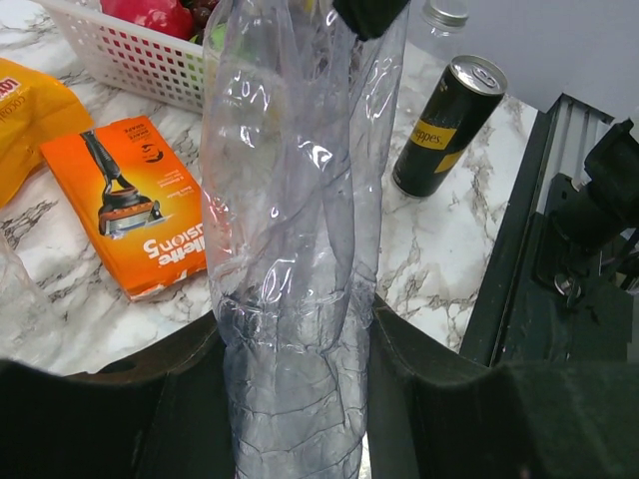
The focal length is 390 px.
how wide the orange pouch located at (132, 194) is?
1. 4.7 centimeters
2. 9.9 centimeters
2.

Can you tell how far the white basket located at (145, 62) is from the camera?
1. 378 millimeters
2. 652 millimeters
1.

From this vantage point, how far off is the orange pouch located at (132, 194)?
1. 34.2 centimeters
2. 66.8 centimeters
1.

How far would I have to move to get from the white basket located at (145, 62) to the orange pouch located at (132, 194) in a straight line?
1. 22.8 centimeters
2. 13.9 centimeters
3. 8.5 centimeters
2.

